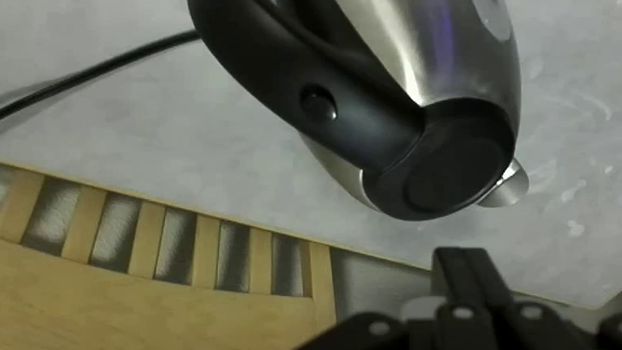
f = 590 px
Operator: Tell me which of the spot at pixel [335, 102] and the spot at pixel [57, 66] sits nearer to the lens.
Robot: Depth-wise, of the spot at pixel [335, 102] and the spot at pixel [57, 66], the nearer is the spot at pixel [335, 102].
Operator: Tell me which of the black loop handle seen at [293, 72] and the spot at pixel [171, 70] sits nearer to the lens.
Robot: Depth-wise, of the black loop handle seen at [293, 72] and the spot at pixel [171, 70], the nearer is the black loop handle seen at [293, 72].
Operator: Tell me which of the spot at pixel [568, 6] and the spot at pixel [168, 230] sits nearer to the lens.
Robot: Depth-wise, of the spot at pixel [568, 6] and the spot at pixel [168, 230], the nearer is the spot at pixel [568, 6].
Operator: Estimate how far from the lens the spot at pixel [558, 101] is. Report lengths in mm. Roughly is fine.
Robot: The depth of the spot at pixel [558, 101] is 569 mm.
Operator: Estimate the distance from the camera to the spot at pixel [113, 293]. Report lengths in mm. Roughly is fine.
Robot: The distance between the lens and the spot at pixel [113, 293] is 536 mm.
